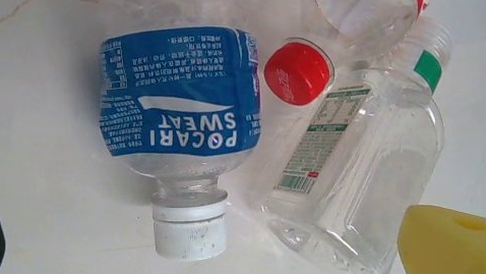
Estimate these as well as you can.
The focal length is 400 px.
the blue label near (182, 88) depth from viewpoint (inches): 5.6
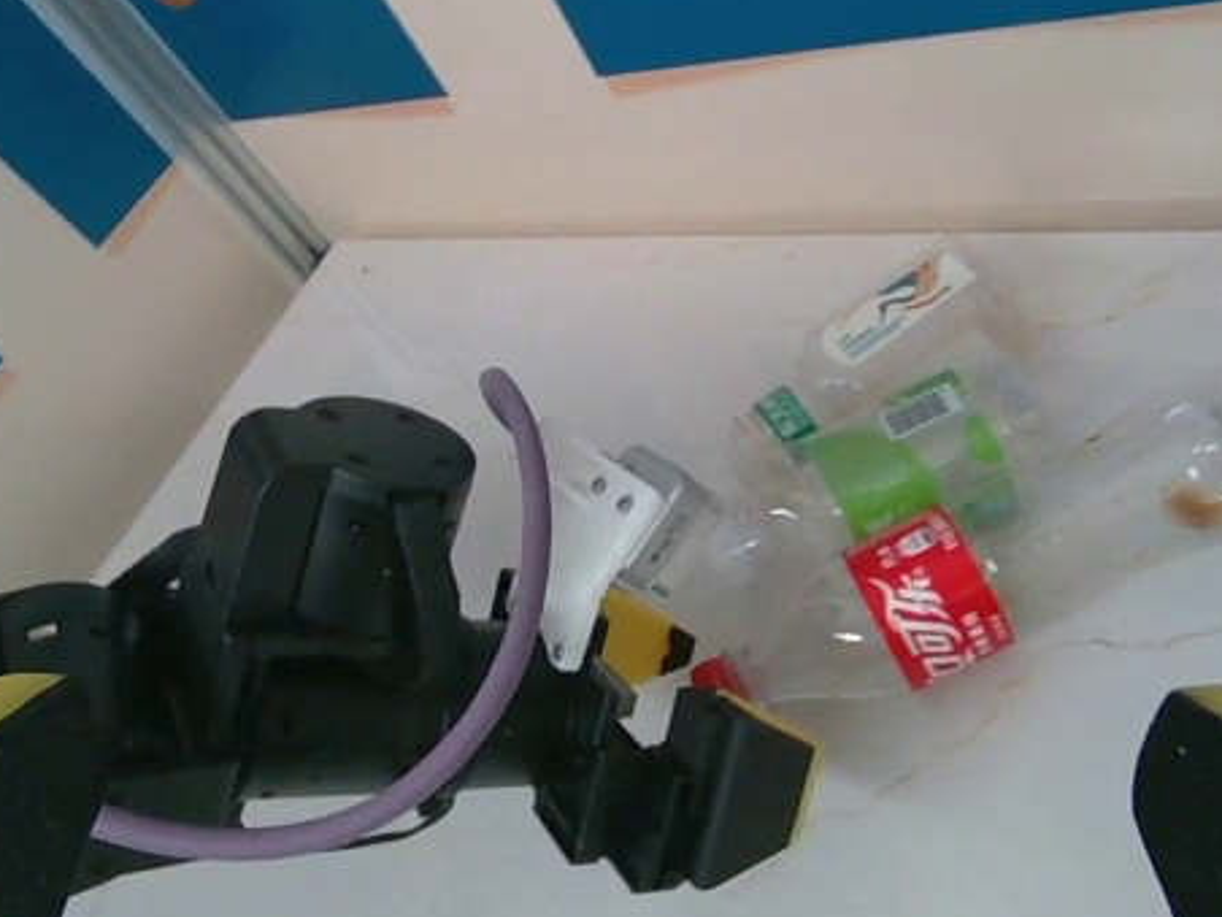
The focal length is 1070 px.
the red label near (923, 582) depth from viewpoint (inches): 16.1
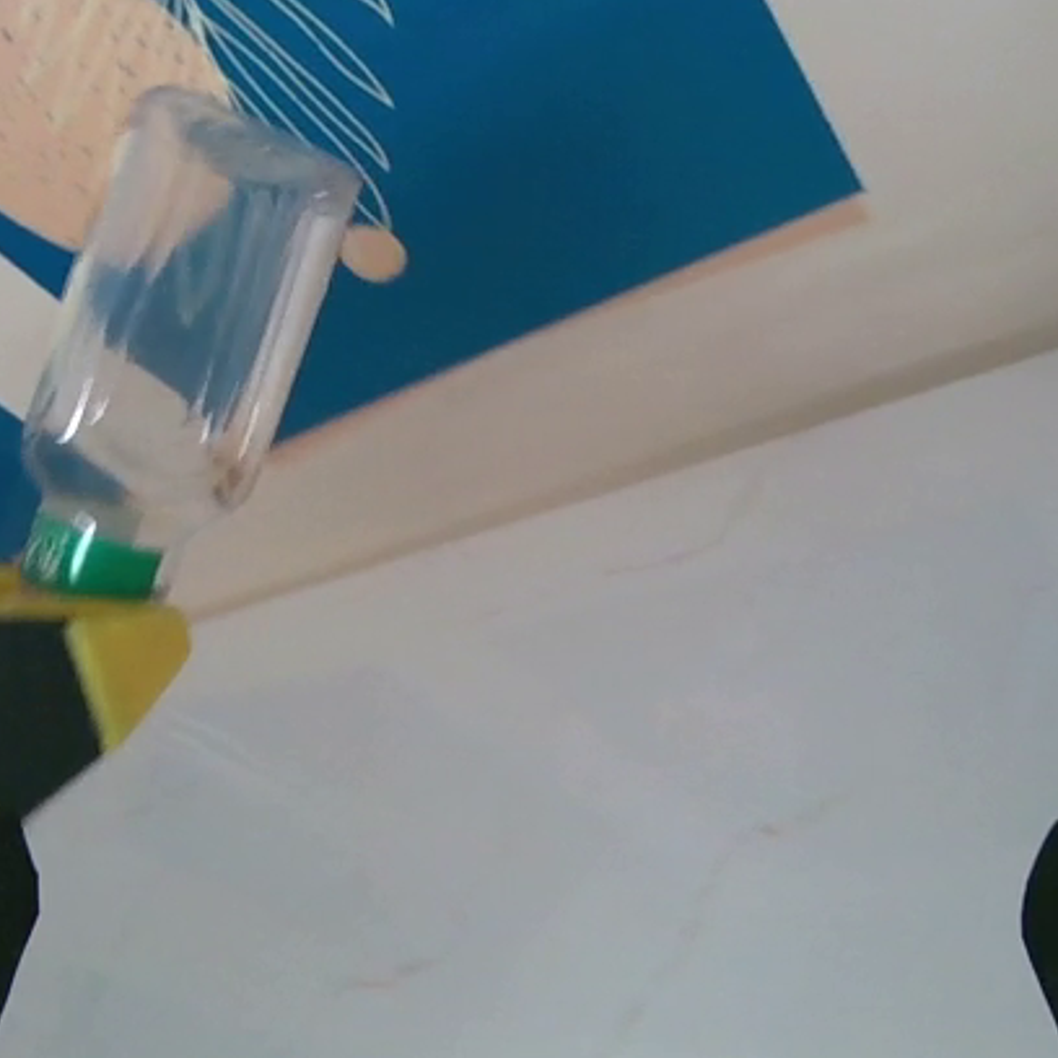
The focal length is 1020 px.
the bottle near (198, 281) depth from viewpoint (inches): 10.3
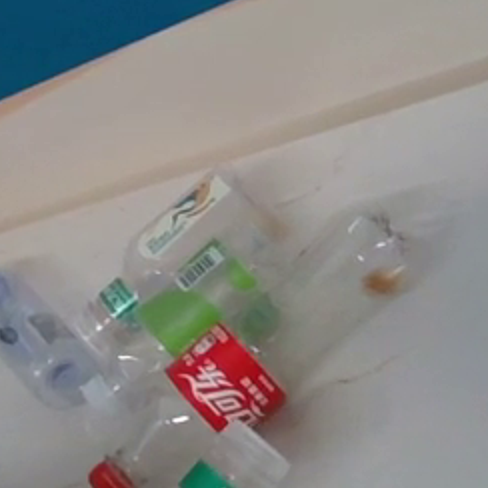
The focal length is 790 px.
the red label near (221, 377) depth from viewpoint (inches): 17.9
